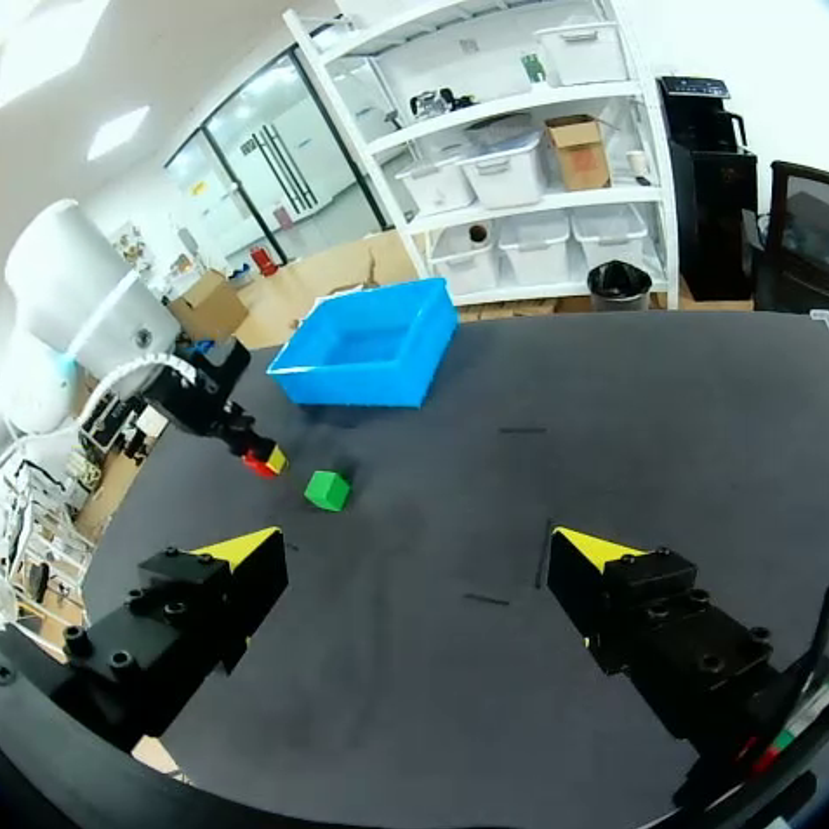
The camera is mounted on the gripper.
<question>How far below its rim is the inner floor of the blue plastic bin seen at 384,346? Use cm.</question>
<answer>about 7 cm</answer>
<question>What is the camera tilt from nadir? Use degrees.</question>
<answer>about 48°</answer>
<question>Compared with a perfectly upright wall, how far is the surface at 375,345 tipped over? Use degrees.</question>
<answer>about 87°</answer>
